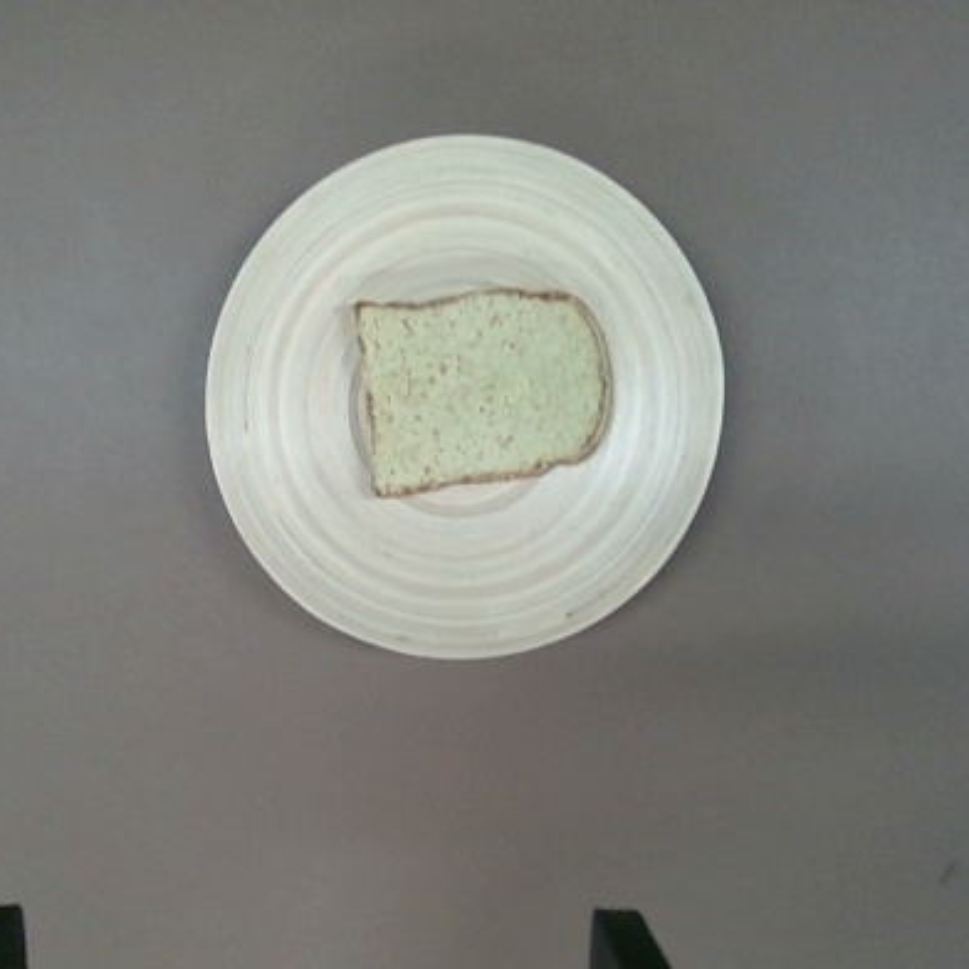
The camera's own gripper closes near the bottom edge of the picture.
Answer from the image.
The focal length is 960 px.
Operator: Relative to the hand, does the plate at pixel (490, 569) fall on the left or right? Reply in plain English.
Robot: right
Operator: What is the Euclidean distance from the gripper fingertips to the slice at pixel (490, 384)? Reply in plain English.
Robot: Something like 44.9 centimeters.
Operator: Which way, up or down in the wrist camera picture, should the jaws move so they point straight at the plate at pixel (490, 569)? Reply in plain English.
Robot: Move up in the image.
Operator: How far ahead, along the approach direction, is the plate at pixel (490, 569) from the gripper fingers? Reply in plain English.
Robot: Around 43.5 centimeters to go.
